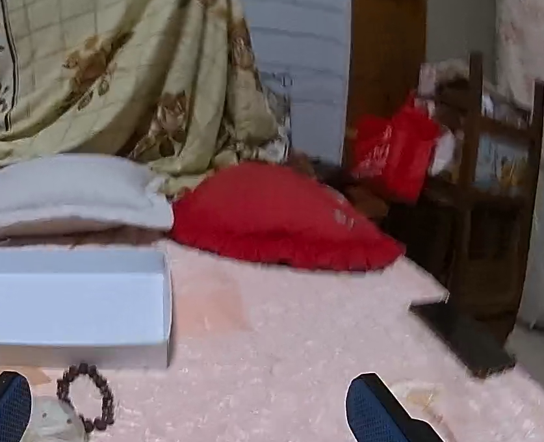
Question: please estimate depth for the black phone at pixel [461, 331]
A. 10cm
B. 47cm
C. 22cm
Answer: B

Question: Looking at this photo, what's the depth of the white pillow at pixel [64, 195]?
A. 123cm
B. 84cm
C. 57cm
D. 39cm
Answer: C

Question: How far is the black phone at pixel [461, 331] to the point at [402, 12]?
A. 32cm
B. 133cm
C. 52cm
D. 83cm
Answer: B

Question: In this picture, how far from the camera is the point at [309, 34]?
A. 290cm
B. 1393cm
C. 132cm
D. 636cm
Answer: C

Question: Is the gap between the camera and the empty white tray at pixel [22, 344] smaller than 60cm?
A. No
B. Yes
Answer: B

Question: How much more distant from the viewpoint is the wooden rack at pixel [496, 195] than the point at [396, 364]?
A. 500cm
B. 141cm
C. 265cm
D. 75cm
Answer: D

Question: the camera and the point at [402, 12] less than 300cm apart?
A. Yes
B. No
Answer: A

